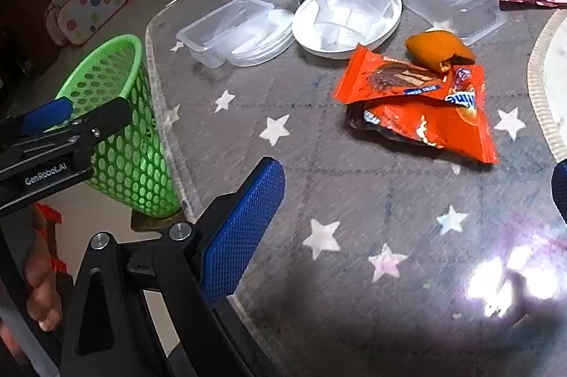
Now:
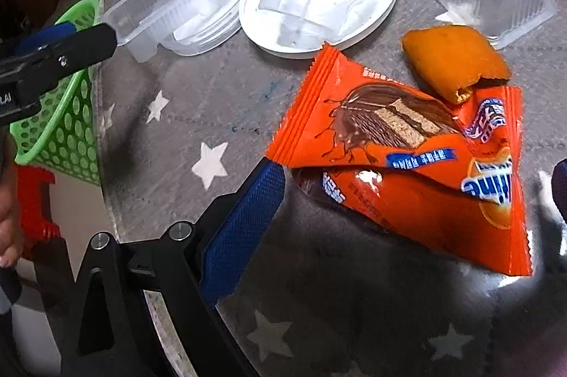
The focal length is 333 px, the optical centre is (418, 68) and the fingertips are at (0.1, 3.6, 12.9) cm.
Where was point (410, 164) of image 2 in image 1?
[417, 92]
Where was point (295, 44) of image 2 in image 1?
[337, 49]
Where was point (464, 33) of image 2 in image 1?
[445, 34]
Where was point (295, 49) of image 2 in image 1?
[337, 51]
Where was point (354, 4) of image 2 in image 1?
[372, 24]
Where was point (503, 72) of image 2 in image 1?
[470, 56]
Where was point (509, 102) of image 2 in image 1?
[475, 72]
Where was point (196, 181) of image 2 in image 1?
[264, 142]
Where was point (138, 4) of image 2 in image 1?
[199, 31]
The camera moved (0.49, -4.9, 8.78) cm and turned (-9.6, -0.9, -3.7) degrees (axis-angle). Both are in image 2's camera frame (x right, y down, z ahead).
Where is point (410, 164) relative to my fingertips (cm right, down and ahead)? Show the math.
Same point in image 1: (417, 92)
Lens distortion: small
Corrected for the turn = (417, 92) rotated by (9.6, 0.9, 3.7) degrees = (423, 36)
Shift in y = 36 - 164 = -128 px
Pixels from centre = 36 - 68 = -32 px
Depth = (focal length × move down - pixels from centre × move ahead) / shift = (333 × (-4.9) - (-32) × 8.78) / (-128) = (-1631.7 - (-280.96)) / (-128) = -1350.74 / (-128) = 10.6 cm
Right of the camera = (x - centre x) × depth / focal length = (410 - 418) × 10.6 / 333 = -0.3 cm
Down from the camera = (y - centre y) × depth / focal length = (164 - 68) × 10.6 / 333 = 3.1 cm
Offset = (right, down, depth) - fingertips = (-0.3, 3.1, 10.6) - (0.1, 3.6, 12.9) = (-0.4, -0.5, -2.3) cm
Between the fingers? maybe
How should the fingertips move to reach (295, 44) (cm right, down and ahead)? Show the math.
Same point in image 1: (337, 49)
Lens distortion: small
Corrected for the turn = (337, 49) rotated by (9.6, 0.9, 3.7) degrees = (344, -13)
Shift in y = -13 - 44 = -57 px
Pixels from centre = -13 - 68 = -81 px
Depth = (focal length × move down - pixels from centre × move ahead) / shift = (333 × (-4.9) - (-81) × 8.78) / (-57) = (-1631.7 - (-711.18)) / (-57) = -920.52 / (-57) = 16.1 cm
Right of the camera ≈ -6.2 cm
Down from the camera ≈ -1.2 cm
Offset = (right, down, depth) - fingertips = (-6.2, -1.2, 16.1) - (0.1, 3.6, 12.9) = (-6.3, -4.8, 3.2) cm
Between the fingers? no
